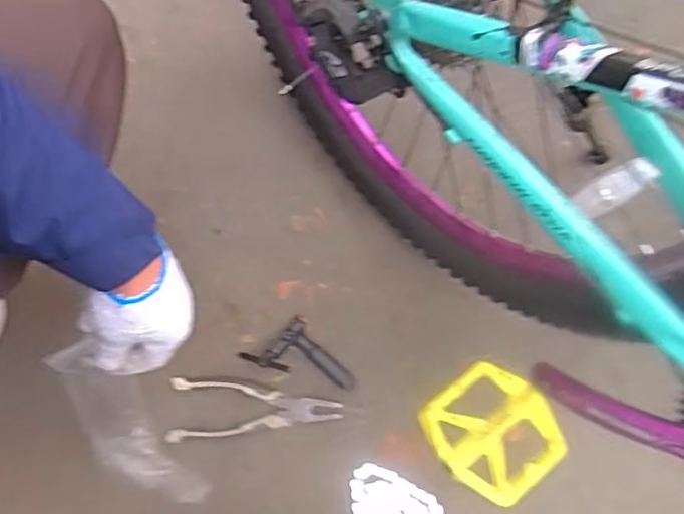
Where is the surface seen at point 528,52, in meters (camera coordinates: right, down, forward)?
(0.110, -0.121, 0.387)

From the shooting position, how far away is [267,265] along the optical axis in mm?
792

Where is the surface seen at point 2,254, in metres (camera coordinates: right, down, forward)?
(-0.235, -0.002, 0.450)

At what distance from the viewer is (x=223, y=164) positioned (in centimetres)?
80.0

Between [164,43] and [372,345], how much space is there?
477mm

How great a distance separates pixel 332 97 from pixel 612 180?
0.35 m

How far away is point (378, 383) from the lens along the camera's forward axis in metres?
0.77

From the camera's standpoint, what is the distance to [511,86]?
81.9cm

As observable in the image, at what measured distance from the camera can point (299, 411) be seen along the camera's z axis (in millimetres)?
750

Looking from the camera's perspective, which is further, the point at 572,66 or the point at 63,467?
the point at 63,467

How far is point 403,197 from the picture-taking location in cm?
74.3

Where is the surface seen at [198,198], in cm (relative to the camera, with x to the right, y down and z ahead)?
(-17.7, -7.2, 80.3)

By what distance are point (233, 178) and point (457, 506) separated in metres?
0.47

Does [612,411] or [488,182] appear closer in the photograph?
[612,411]

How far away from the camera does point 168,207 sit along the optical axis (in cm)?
80.6

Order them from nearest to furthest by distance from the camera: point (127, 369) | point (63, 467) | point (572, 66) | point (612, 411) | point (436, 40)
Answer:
point (572, 66), point (436, 40), point (612, 411), point (127, 369), point (63, 467)

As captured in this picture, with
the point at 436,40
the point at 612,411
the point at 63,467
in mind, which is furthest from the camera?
the point at 63,467

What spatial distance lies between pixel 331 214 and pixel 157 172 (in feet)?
0.72

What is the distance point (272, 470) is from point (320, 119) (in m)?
0.41

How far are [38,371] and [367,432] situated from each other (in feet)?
1.31

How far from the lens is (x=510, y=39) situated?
39.5 centimetres

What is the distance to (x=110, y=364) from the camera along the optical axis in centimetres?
57.7

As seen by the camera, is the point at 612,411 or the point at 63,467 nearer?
the point at 612,411
